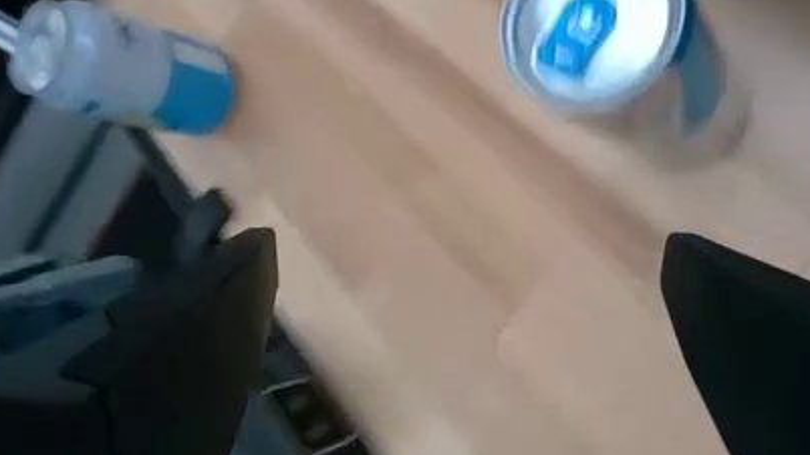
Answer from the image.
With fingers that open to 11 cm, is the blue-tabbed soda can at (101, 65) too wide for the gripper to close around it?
Nope
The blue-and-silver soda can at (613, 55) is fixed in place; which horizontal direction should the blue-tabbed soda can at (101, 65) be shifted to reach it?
Right
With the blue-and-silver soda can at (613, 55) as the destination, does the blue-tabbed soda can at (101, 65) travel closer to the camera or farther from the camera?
Closer
